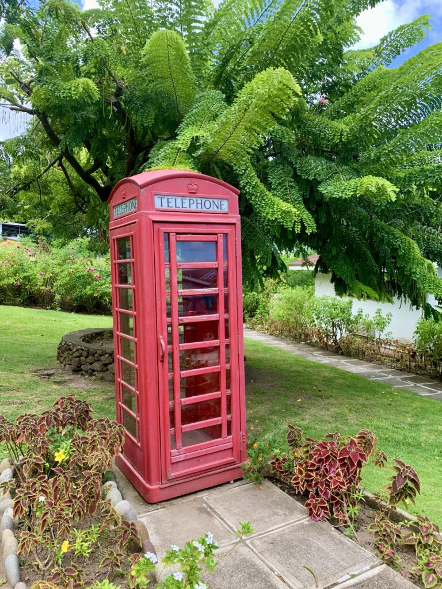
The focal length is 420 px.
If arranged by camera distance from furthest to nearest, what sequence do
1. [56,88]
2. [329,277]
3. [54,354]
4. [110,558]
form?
[329,277], [54,354], [56,88], [110,558]

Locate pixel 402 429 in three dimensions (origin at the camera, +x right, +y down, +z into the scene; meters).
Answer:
(2.28, 1.70, 5.23)

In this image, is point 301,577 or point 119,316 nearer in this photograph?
point 301,577

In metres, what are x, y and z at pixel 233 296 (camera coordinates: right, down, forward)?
(0.11, 0.02, 3.45)

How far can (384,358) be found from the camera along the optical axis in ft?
32.2

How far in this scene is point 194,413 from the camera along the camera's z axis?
3361 mm

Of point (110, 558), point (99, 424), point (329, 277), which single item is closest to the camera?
point (110, 558)

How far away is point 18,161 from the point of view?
6684 millimetres

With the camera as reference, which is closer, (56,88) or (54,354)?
(56,88)

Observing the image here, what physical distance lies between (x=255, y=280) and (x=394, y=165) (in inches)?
84.4

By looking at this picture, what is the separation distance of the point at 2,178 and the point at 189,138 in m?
5.05

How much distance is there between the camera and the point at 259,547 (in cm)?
263

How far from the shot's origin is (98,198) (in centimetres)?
729

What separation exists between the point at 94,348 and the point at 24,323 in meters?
5.79

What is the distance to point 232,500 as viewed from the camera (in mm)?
3211

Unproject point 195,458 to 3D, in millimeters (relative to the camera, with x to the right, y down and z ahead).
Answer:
(-200, 1311, 3326)

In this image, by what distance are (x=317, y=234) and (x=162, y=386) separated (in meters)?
2.84

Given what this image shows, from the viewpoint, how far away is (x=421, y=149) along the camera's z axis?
4160 millimetres

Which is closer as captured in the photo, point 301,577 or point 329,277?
point 301,577

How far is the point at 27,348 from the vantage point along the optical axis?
9.05 metres

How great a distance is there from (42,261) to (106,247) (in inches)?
385

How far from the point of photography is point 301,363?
9.40 meters

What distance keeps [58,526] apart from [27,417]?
3.31 ft
